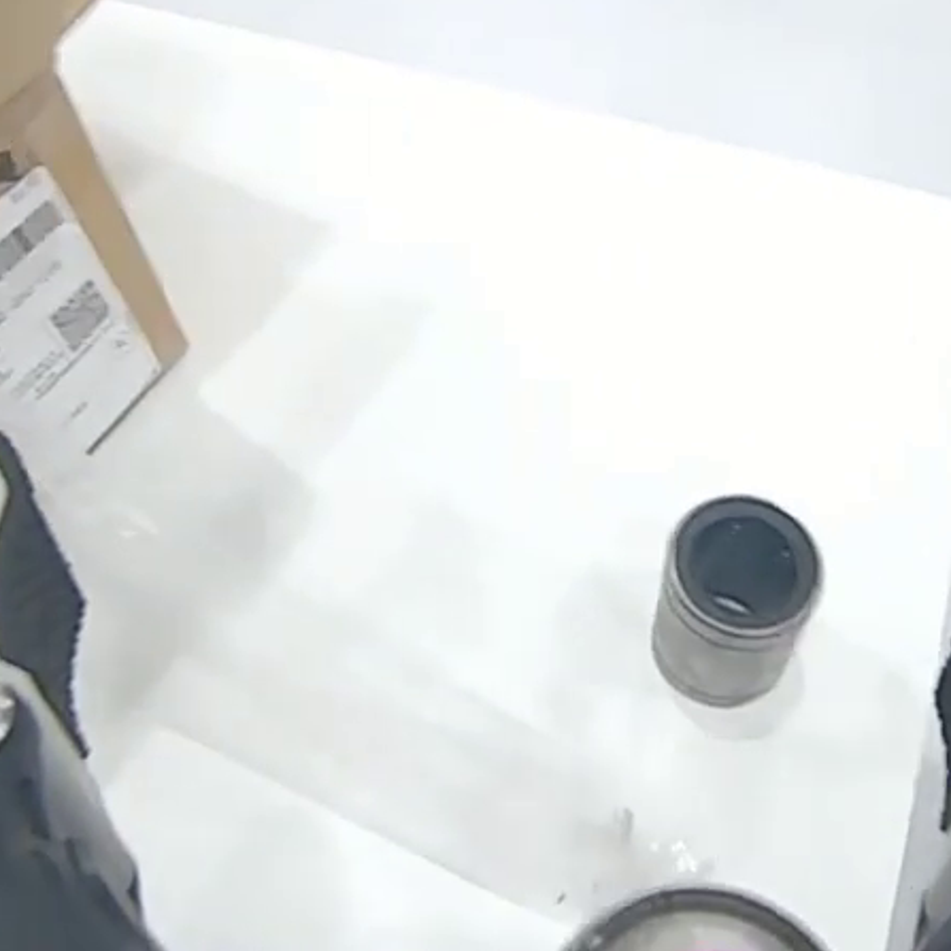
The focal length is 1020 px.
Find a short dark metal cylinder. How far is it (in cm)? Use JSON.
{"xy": [735, 605], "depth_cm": 33.0}
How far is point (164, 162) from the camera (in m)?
0.55
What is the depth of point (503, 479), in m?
0.43
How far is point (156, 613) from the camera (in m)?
0.40
